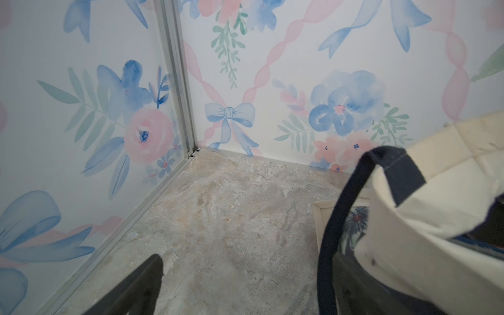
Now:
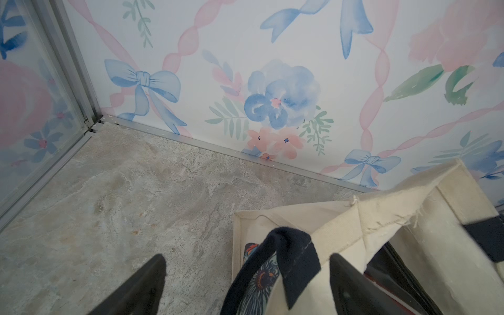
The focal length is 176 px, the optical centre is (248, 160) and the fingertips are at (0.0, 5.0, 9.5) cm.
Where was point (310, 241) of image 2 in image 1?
[406, 153]
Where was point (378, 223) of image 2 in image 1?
[492, 145]
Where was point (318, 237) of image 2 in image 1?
[413, 151]
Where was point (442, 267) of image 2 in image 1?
out of view
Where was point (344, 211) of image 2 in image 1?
[438, 132]
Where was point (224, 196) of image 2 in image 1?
[299, 198]
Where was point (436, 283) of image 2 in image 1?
out of view
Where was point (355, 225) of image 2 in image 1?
[457, 143]
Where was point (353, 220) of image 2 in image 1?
[454, 138]
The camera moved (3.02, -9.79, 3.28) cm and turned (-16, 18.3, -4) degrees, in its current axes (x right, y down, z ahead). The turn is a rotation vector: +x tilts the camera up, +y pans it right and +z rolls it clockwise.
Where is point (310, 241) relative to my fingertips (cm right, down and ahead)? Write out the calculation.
Same point in image 1: (406, 153)
Lens distortion: small
Without the rotation = (406, 153) rotated by (16, -18.3, 4) degrees = (330, 116)
Shift in y = 116 − 241 = -125 px
Pixels from centre = 116 − 160 = -44 px
Depth = (focal length × move down − pixels from centre × move ahead) / shift = (176 × (-9.79) − (-44) × 3.28) / (-125) = (-1723.04 − (-144.32)) / (-125) = -1578.72 / (-125) = 12.6 cm
Right of the camera ≈ 4.5 cm
Down from the camera ≈ 5.4 cm
Offset = (right, down, depth) − fingertips = (4.5, 5.4, 12.6) − (0.0, 5.0, 9.5) = (4.5, 0.4, 3.1) cm
Between the fingers? no
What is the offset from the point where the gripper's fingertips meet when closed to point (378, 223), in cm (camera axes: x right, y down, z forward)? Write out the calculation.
Same point in image 1: (492, 145)
Lens distortion: small
Without the rotation = (492, 145) rotated by (16, -18.3, 4) degrees = (383, 116)
Shift in y = 116 − 223 = -107 px
Pixels from centre = 116 − 160 = -44 px
Depth = (focal length × move down − pixels from centre × move ahead) / shift = (176 × (-9.79) − (-44) × 3.28) / (-107) = (-1723.04 − (-144.32)) / (-107) = -1578.72 / (-107) = 14.8 cm
Right of the camera ≈ 10.9 cm
Down from the camera ≈ 5.0 cm
Offset = (right, down, depth) − fingertips = (10.9, 5.0, 14.8) − (0.0, 5.0, 9.5) = (10.9, 0.0, 5.3) cm
Between the fingers? no
